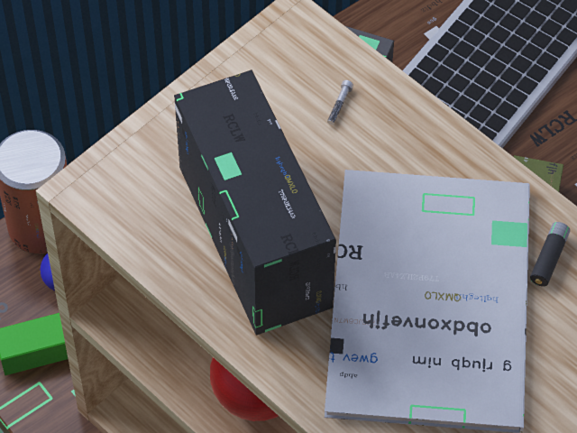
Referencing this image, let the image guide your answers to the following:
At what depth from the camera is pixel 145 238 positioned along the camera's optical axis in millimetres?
1460

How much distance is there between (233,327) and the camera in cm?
142.0

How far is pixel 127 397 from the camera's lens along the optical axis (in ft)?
5.864

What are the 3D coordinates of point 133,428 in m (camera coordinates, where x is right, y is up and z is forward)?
(-0.140, -0.191, 1.771)

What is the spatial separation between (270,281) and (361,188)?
0.147 m

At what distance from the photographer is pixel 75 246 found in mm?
1554

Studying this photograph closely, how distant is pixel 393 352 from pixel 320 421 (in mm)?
73

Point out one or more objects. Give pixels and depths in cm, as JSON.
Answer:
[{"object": "can", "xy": [22, 180], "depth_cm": 178.3}, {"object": "book", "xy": [430, 302], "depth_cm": 142.0}]

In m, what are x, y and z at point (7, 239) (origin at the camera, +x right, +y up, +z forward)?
(-0.271, -0.022, 1.893)

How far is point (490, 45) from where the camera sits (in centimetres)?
199.8

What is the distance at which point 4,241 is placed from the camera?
1.892 metres

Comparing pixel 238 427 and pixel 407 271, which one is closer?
pixel 407 271

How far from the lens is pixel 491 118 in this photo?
1.950 meters

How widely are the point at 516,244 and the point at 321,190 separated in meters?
0.153

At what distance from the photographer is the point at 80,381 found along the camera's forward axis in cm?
172.5

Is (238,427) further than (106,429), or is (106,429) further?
(106,429)

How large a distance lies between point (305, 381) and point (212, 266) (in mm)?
116
